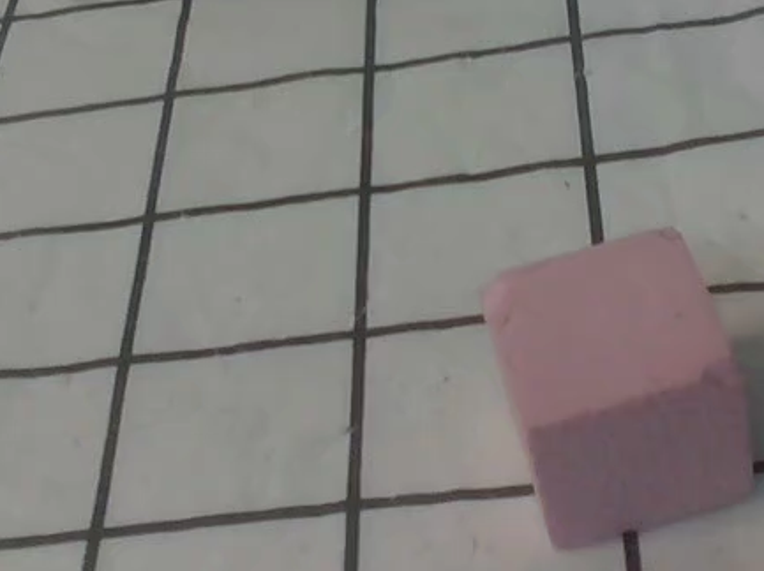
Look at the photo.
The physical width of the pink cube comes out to 1.3 inches.
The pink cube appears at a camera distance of 9.7 inches.
